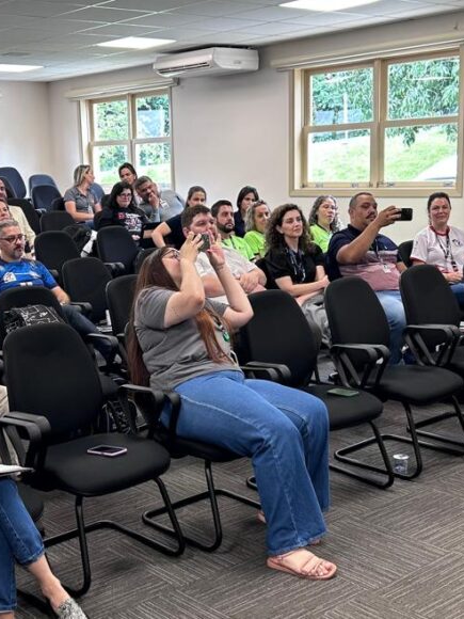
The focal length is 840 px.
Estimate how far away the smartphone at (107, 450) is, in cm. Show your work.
Opposite edges: (88, 449), (126, 453)
Actual span parallel to the image plane ≈ 13.1 cm
Span in pixels = sqrt((126 - 88)^2 + (453 - 449)^2) = 38 px
Distance = focal length * actual span / span in pixels = 840 * 13.1 / 38 = 289.6 cm
